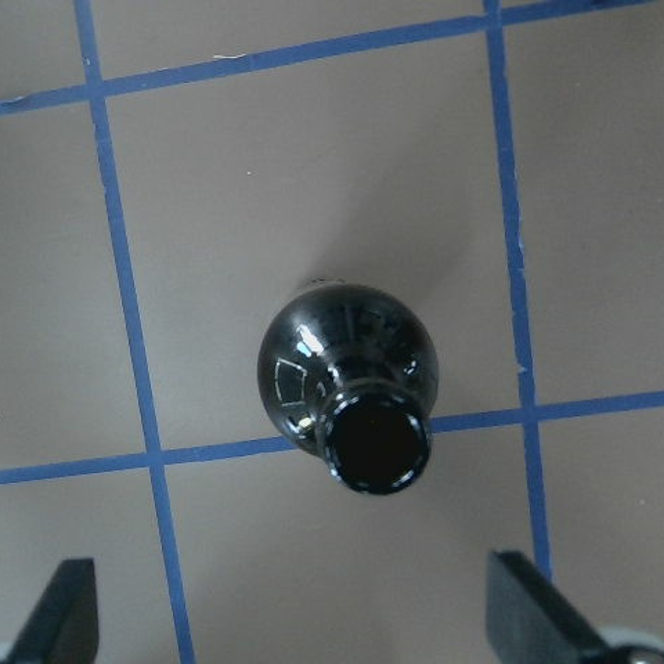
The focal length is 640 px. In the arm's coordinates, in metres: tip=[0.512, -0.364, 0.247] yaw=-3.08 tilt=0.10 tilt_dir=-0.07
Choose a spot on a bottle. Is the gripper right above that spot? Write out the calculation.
Bottle: at (367, 338)
Spot straight below the gripper: (297, 391)
Error right in the picture ≈ 0.027 m
Error up in the picture ≈ 0.050 m
Picture right, in the arm's axes = (cos(yaw), sin(yaw)) = (cos(-3.08), sin(-3.08)) = (-0.998, -0.062)
Picture up, in the arm's axes = (-sin(yaw), cos(yaw)) = (0.062, -0.998)
Move = error right × picture right + error up × picture up = 0.027 × (-0.998, -0.062) + 0.050 × (0.062, -0.998) = (-0.024, -0.052) m
Target = tip + move = (0.512, -0.364) + (-0.024, -0.052) = (0.488, -0.416) m
Length of the move = √((-0.024)² + (-0.052)²) = 0.057 m
Lined up (within 0.02 m)? 0.057 ≥ 0.02, so no
